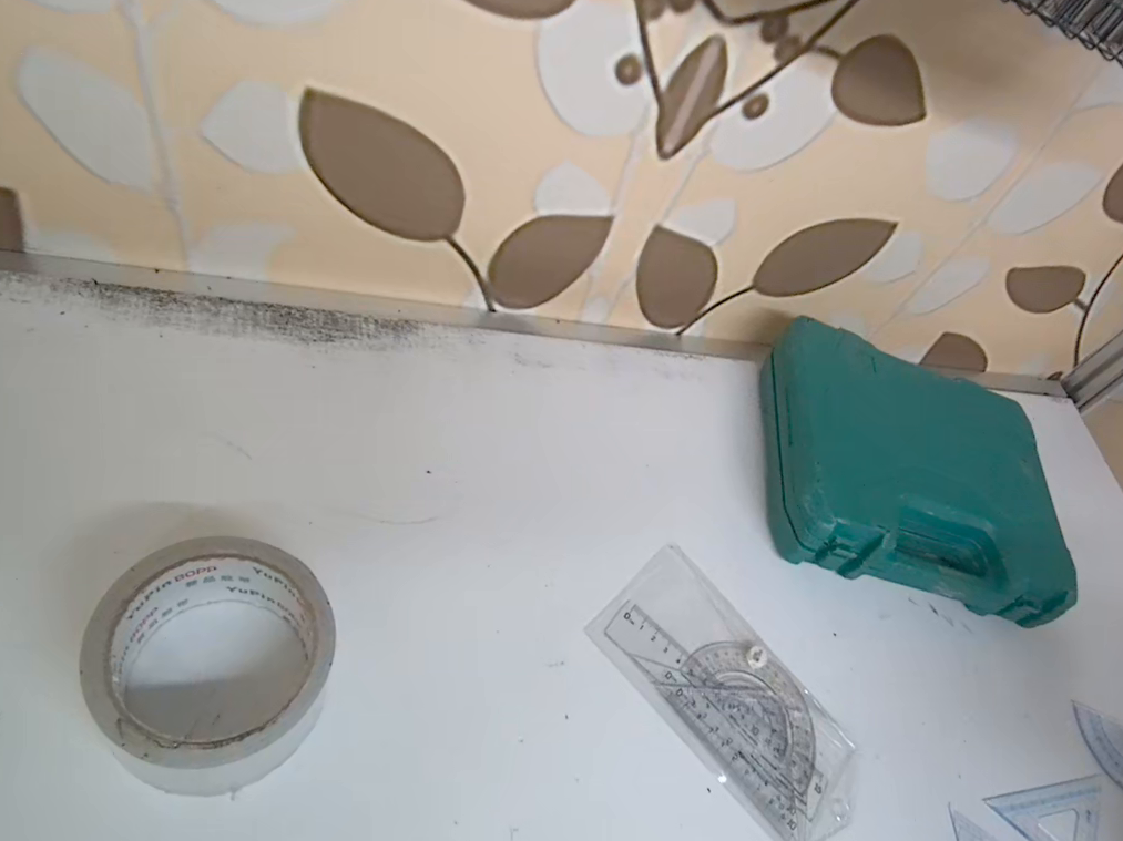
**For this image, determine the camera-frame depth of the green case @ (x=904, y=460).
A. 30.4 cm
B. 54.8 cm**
B

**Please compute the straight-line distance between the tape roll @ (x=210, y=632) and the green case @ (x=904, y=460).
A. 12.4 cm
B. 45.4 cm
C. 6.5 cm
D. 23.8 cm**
B

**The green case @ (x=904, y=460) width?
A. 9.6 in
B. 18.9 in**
A

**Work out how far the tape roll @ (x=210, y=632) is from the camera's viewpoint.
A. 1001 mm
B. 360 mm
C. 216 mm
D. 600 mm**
B

